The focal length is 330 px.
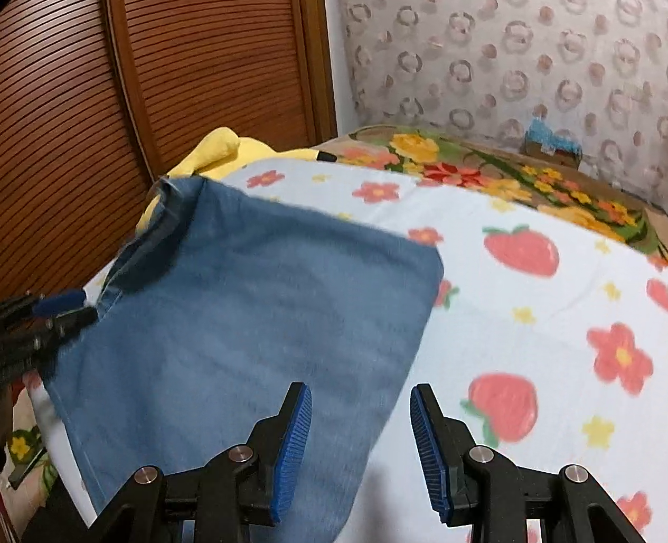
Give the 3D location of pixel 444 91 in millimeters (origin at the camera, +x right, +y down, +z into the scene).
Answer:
(601, -1053, 1619)

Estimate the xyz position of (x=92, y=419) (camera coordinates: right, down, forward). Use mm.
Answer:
(-165, 90, 160)

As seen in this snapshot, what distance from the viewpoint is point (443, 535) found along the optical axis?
11.4 centimetres

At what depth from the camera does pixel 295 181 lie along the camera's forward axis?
397 millimetres

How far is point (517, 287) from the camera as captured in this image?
8.99 inches

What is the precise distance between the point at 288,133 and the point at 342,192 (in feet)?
3.200

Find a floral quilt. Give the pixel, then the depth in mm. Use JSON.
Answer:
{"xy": [495, 172], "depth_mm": 890}

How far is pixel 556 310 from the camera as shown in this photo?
0.677ft

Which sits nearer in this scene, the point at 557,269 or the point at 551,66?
the point at 557,269

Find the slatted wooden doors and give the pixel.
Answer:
[46, 109]

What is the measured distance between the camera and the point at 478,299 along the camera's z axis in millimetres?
226

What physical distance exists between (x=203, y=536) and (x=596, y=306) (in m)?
0.284

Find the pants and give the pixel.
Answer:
[257,320]

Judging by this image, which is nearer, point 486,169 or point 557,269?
point 557,269

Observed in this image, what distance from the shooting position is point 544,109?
1.329 meters

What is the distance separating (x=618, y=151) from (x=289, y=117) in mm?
1636

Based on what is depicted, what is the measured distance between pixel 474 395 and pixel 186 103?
3.259 feet

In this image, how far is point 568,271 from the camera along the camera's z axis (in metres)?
0.232

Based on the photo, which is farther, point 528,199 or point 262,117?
point 262,117

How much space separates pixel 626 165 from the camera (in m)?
1.166
